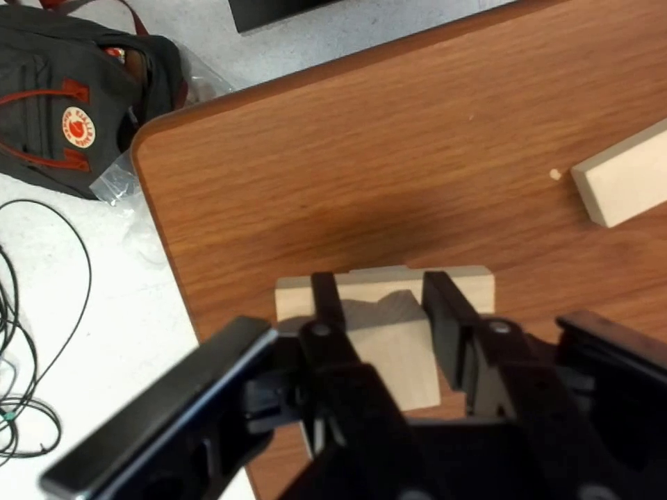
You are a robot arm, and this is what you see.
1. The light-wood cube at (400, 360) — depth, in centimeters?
The light-wood cube at (400, 360) sits about 16.1 cm away.
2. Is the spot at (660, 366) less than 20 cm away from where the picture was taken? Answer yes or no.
Yes
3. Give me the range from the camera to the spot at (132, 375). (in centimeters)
It's 111.6 cm away.
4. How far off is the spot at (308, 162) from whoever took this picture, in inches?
Roughly 9.4 in from the viewpoint.
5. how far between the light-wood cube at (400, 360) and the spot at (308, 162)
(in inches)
They're about 4.5 in apart.
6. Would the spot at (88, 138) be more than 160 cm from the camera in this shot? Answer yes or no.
No
